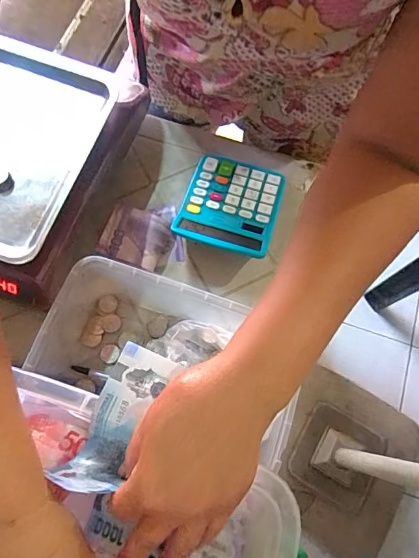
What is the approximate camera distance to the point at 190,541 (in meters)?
0.28

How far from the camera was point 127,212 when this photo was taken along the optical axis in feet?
1.72

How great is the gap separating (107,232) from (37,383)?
25.2 cm

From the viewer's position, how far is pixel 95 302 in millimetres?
498

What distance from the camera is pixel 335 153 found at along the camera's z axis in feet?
1.11

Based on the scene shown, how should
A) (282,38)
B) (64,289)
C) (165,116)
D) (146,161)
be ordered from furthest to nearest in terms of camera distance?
1. (165,116)
2. (146,161)
3. (64,289)
4. (282,38)

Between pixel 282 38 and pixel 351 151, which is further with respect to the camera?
pixel 351 151

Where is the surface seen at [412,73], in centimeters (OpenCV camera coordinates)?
(14.0, -14.2, 28.9)

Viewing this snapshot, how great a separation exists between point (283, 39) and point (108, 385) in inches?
10.93

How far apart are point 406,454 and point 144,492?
1016 mm

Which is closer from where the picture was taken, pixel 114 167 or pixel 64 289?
pixel 64 289

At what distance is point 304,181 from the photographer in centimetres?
57.0

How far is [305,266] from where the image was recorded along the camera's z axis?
296 millimetres

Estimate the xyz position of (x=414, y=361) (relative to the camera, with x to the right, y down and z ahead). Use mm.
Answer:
(579, 233, 1185)

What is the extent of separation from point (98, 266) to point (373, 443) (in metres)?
0.92

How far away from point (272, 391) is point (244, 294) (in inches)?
10.50

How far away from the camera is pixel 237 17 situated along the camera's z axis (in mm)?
291

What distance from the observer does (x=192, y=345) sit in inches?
18.81

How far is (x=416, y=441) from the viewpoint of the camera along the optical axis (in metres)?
1.08

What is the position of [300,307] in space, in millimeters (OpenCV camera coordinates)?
(61, 19, 281)

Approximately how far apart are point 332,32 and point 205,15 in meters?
0.09

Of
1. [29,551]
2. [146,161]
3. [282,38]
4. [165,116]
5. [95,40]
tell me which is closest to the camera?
[29,551]

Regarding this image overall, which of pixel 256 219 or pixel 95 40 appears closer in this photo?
pixel 256 219
